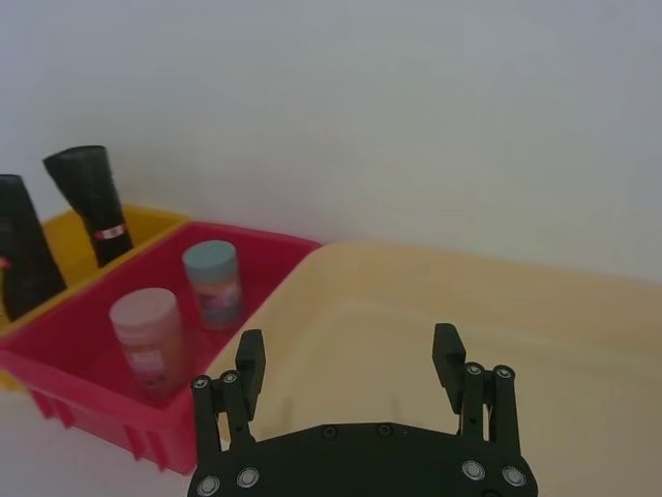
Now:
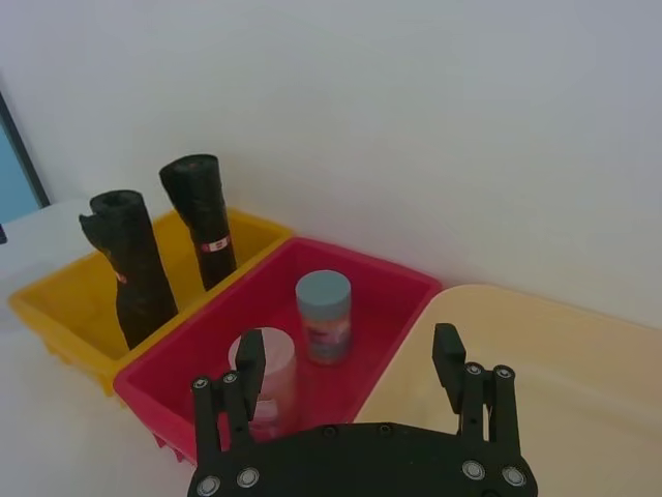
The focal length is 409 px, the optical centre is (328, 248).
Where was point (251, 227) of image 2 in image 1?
[149, 218]
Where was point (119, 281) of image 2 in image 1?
[4, 266]
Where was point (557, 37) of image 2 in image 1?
[370, 20]
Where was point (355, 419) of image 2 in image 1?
[226, 347]
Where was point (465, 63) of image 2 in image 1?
[308, 46]
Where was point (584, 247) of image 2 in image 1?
[425, 196]
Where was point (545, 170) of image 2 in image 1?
[384, 132]
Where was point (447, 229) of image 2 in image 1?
[319, 195]
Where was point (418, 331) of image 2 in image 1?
[294, 282]
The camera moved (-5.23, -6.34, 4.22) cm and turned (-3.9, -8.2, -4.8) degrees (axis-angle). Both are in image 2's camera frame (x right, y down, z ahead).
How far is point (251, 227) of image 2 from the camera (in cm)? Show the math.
Same point in image 1: (149, 218)
Lens distortion: small
Corrected for the turn = (149, 218) rotated by (3.9, 8.2, 4.8) degrees = (218, 180)
Disparity in y = 180 - 227 = -47 px
Pixels from centre = 180 - 248 = -68 px
Depth = (focal length * move down - pixels from centre * move ahead) / disparity = (409 * (-6.34) - (-68) * 4.22) / (-47) = (-2593.06 - (-286.96)) / (-47) = -2306.1 / (-47) = 49.1 cm
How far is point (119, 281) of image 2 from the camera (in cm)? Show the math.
Same point in image 1: (4, 266)
Lens distortion: small
Corrected for the turn = (4, 266) rotated by (3.9, 8.2, 4.8) degrees = (90, 215)
Disparity in y = 215 - 281 = -66 px
Pixels from centre = 215 - 248 = -33 px
Depth = (focal length * move down - pixels from centre * move ahead) / disparity = (409 * (-6.34) - (-33) * 4.22) / (-66) = (-2593.06 - (-139.26)) / (-66) = -2453.8 / (-66) = 37.2 cm
